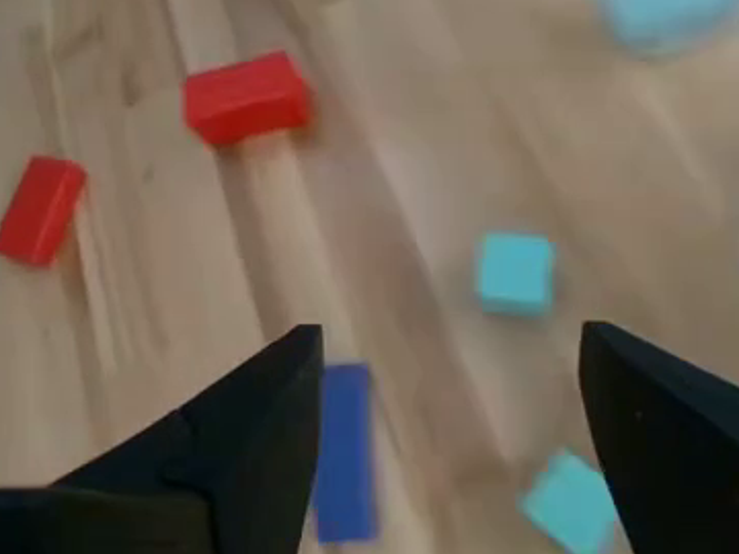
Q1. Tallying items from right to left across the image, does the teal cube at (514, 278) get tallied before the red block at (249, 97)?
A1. yes

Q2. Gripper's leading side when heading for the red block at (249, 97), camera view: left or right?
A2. left

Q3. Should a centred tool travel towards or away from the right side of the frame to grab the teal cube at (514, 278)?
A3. towards

